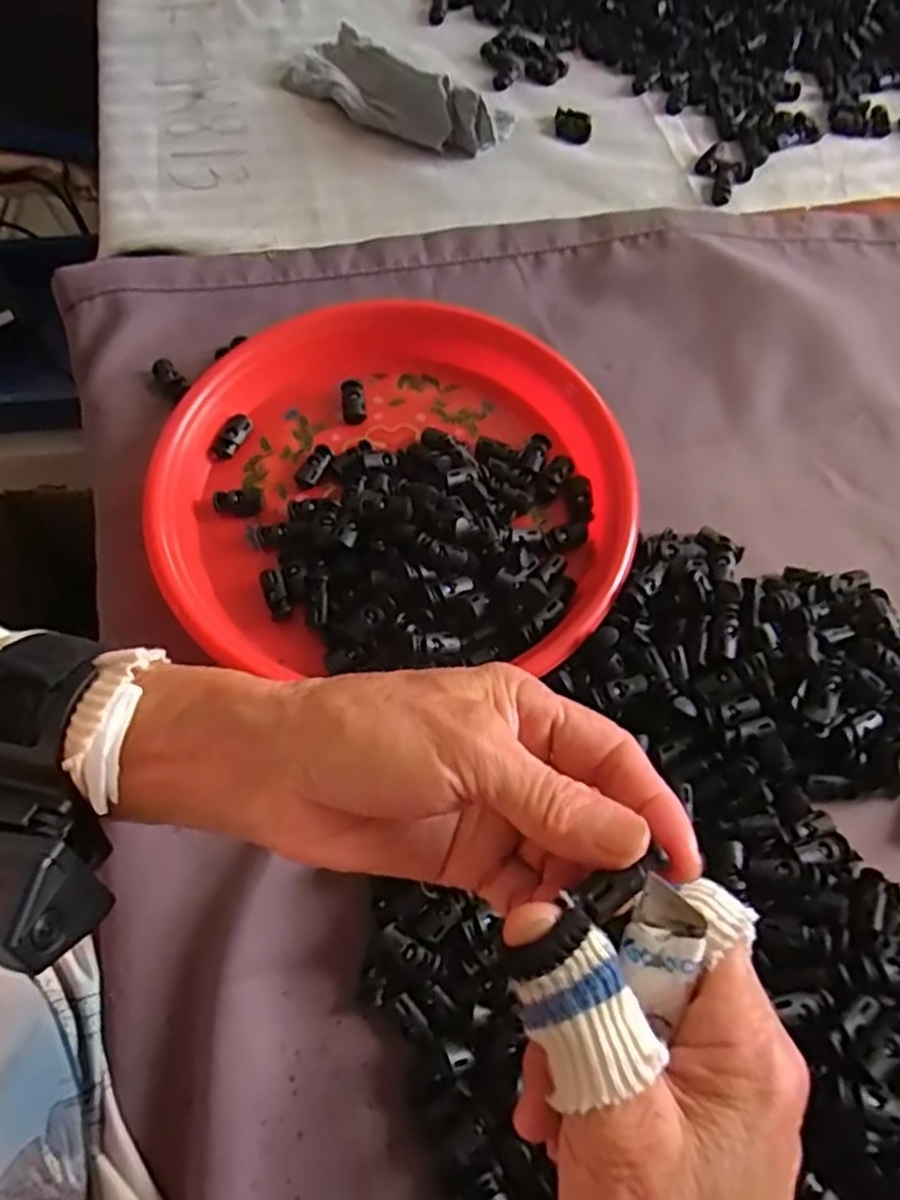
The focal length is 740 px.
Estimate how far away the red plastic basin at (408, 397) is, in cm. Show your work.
Opposite edges: (142, 490), (639, 487)
Real span ≈ 27.4 cm
Apparent span = sqrt((639 - 142)^2 + (490 - 487)^2) = 497 px
Distance from the camera = focal length * real span / apparent span = 740 * 27.4 / 497 = 40.8 cm
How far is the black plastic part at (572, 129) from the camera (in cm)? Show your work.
Opposite edges: (553, 126), (592, 126)
Real span ≈ 2.9 cm
Apparent span = 592 - 553 = 39 px
Distance from the camera = focal length * real span / apparent span = 740 * 2.9 / 39 = 55.0 cm
